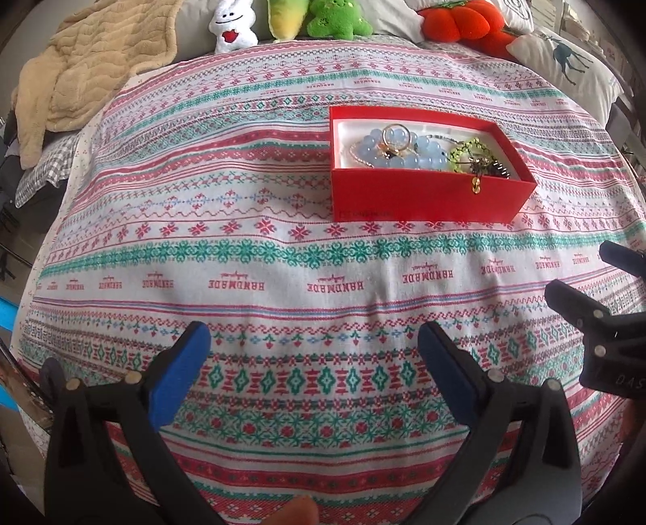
I want the depth gap: how far behind the surface at column 434, row 408 is the surface at column 408, row 291 (centimetres)? A rough figure will do. Format: JSON
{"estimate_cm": 5}
Give me the depth of the surface at column 327, row 368. Answer in centimetres. A rough figure will do. Format: JSON
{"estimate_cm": 14}
The surface at column 412, row 63 or the surface at column 233, row 166, farther from camera? Format: JSON
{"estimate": "surface at column 412, row 63"}
What distance separates the surface at column 441, row 411 from the camera (centimetres)? A rough figure will do. Format: JSON
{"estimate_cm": 12}
I'd like to know the distance between the surface at column 412, row 63 and the surface at column 327, row 368. Answer in centimetres. A rough figure will do. Format: JSON
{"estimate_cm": 48}
How far does the surface at column 158, row 147 lie from the point of view of this shot (centimetres)? A rough figure will do. Format: JSON
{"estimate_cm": 28}
how far apart the surface at column 441, row 411 and the surface at column 158, row 147
Answer in centimetres. A rough figure will do. Format: JSON
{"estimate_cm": 42}
How far is the surface at column 434, row 408 away from the surface at column 233, row 166 (centimetres)? A rough figure will do. Format: JSON
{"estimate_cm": 26}
